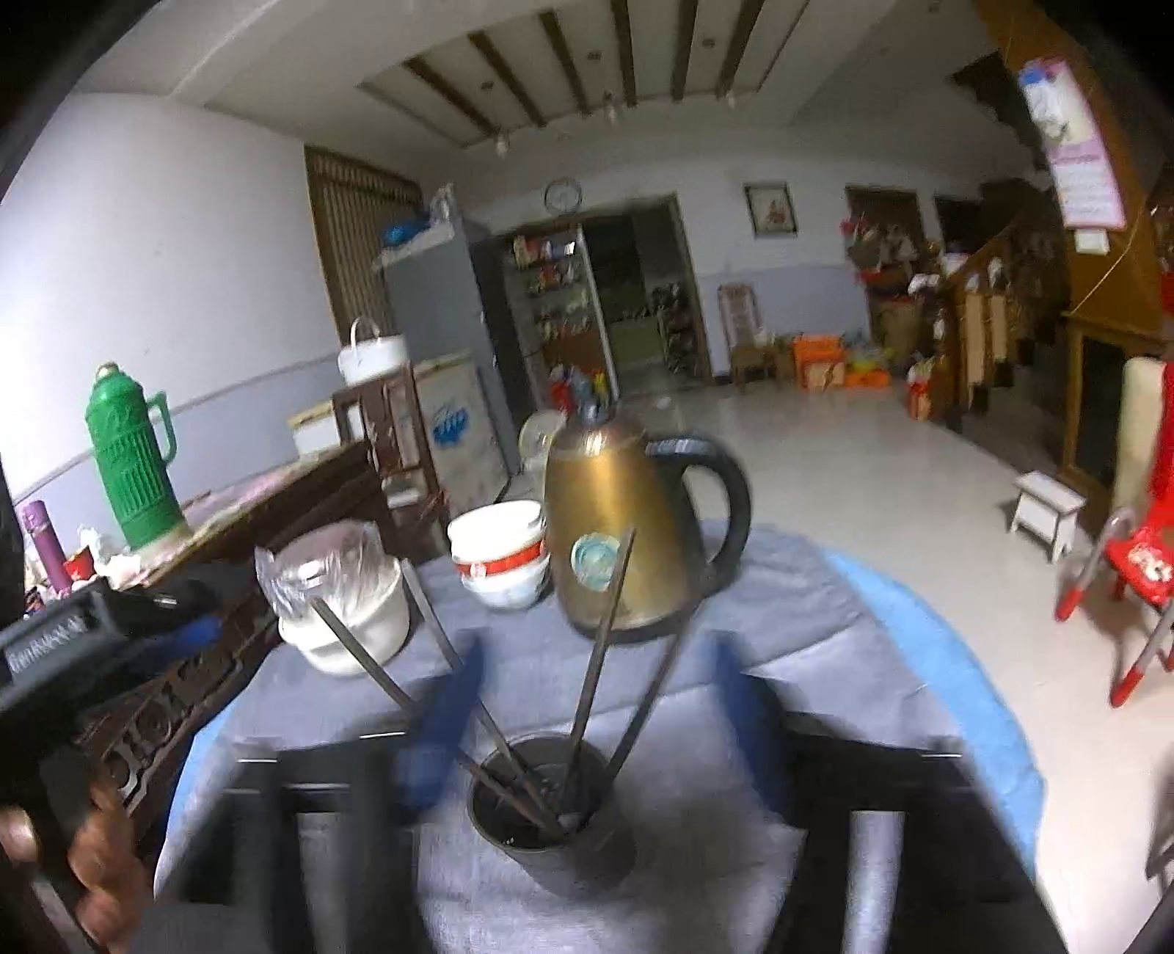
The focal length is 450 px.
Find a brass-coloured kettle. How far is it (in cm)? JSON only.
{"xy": [613, 478], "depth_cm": 39.5}
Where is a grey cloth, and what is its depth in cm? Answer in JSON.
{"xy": [715, 862], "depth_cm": 21.9}
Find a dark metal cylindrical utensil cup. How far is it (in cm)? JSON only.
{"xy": [593, 859], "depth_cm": 19.2}
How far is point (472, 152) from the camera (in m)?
2.881
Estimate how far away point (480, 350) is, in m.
2.641
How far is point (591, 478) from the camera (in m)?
0.397
